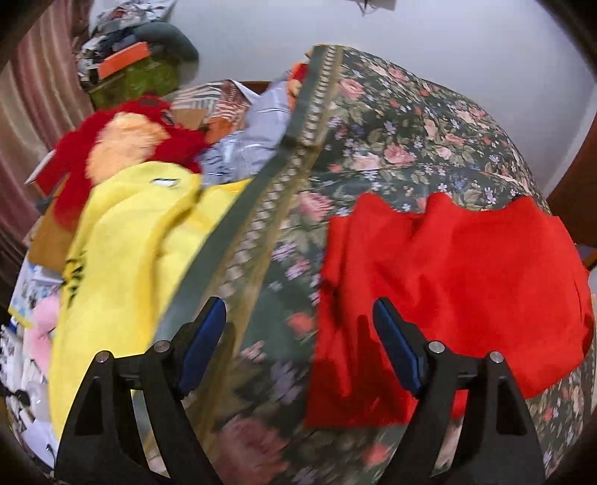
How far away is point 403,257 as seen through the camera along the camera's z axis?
0.194 meters

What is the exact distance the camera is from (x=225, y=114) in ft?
2.039

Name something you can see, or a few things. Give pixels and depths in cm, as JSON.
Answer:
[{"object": "yellow garment", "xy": [123, 268], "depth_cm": 14.1}, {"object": "red garment", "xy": [459, 291], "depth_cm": 16.9}, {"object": "floral bedspread", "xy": [392, 130], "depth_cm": 36.1}, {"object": "red plush toy", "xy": [127, 145], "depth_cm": 24.4}]

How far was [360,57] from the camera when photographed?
1.249ft

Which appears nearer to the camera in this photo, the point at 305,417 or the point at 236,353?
the point at 305,417

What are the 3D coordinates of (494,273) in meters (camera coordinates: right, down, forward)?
(0.197, 0.032, 0.170)

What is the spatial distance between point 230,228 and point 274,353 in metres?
0.121

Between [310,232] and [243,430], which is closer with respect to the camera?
[243,430]

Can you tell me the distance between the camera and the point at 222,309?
104 mm

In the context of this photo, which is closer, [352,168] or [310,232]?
[310,232]

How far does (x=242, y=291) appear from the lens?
173 millimetres

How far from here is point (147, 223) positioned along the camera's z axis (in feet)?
0.542

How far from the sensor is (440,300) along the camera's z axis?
0.167 m

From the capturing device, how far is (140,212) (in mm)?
175

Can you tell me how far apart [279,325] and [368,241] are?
0.109 meters

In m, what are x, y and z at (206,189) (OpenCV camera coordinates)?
(-0.115, -0.064, 0.260)

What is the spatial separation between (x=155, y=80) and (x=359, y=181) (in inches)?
49.94

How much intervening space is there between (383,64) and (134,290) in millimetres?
628
